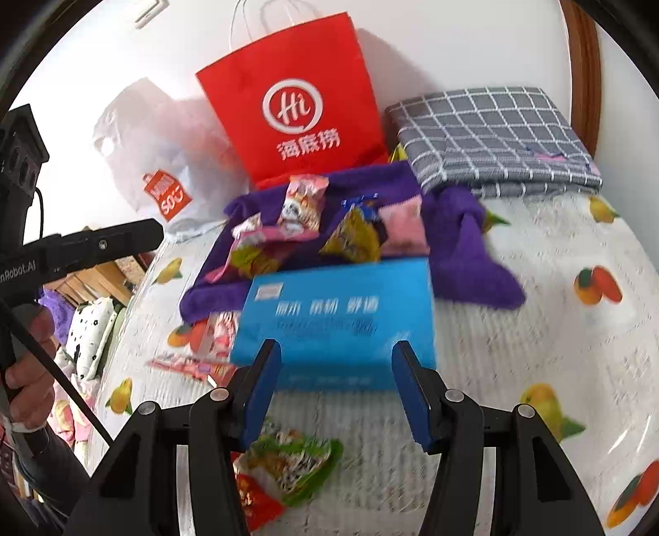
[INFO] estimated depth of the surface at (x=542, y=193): 25.9 cm
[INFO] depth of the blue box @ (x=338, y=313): 17.8 cm
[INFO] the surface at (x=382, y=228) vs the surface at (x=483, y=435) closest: the surface at (x=483, y=435)
